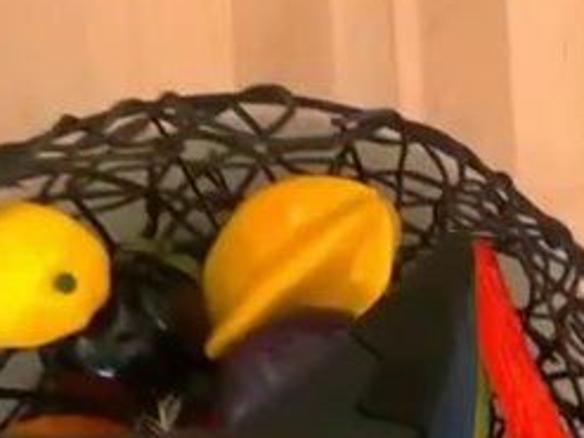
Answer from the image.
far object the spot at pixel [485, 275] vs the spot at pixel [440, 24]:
the spot at pixel [440, 24]
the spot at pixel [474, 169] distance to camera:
0.28 metres
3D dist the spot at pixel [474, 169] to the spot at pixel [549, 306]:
0.08 metres
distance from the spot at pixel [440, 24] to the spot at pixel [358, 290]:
0.16 metres
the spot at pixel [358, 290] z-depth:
0.30 metres
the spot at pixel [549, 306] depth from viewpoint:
0.32 metres
